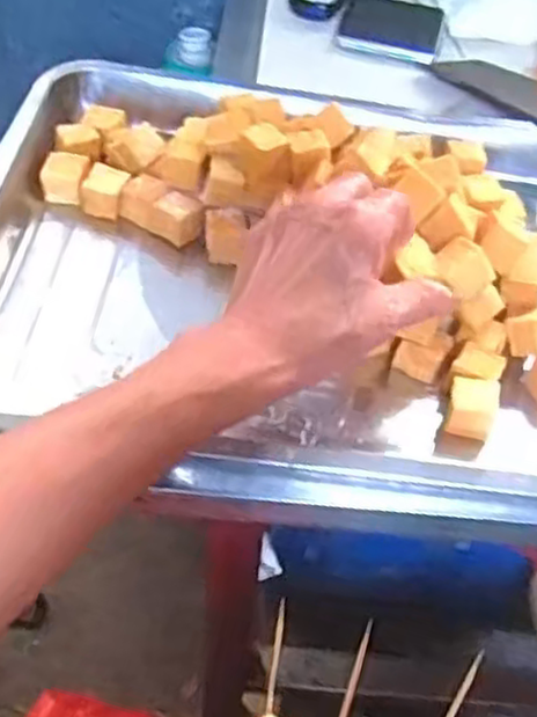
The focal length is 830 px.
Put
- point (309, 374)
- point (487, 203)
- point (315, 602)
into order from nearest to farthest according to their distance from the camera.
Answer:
point (309, 374) → point (487, 203) → point (315, 602)

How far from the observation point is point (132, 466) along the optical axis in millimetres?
331

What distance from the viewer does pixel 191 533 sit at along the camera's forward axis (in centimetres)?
95.6

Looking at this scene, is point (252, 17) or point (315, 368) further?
point (252, 17)

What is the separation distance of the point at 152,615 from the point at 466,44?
0.671m

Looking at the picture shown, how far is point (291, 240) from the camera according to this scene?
38.0 cm

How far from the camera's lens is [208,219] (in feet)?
1.768

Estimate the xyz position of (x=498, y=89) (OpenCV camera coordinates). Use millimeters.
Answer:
(194, -227, 697)

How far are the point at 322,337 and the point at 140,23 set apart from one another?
966 mm

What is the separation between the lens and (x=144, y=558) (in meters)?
0.939

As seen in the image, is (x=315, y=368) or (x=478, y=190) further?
(x=478, y=190)

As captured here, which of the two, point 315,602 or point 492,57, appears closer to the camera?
point 492,57

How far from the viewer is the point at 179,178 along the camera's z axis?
0.542 m

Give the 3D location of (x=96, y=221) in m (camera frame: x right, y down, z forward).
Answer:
(-0.117, -0.093, 0.567)

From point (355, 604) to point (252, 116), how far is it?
52.5 centimetres

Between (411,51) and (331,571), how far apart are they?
50.9 centimetres

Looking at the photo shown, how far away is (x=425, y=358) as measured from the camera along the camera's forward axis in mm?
479

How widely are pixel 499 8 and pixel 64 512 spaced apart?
0.662m

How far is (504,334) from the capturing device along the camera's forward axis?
1.606ft

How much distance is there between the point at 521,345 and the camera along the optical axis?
0.487 meters

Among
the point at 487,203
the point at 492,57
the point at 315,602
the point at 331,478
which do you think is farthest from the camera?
the point at 315,602

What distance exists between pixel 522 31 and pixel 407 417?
1.518ft

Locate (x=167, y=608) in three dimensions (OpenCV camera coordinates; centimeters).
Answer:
(-11.4, 28.1, 92.6)
